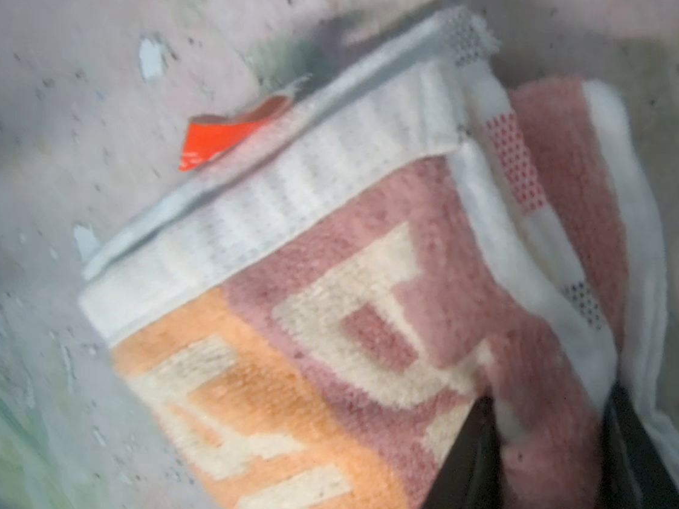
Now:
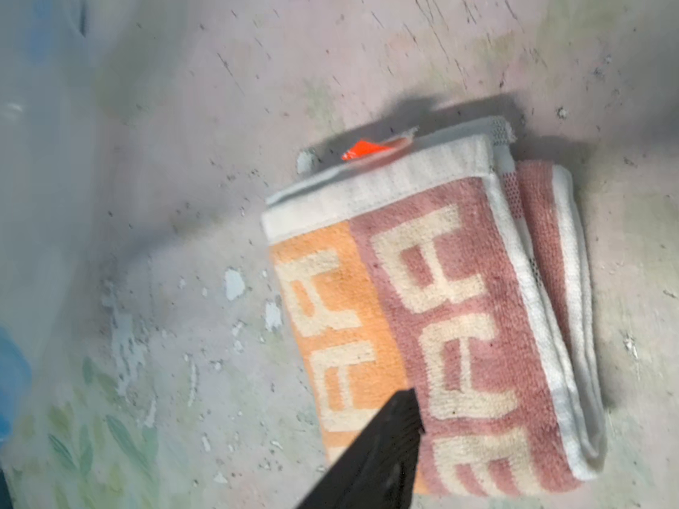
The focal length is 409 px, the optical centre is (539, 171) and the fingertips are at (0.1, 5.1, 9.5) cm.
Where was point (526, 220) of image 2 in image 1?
[553, 210]
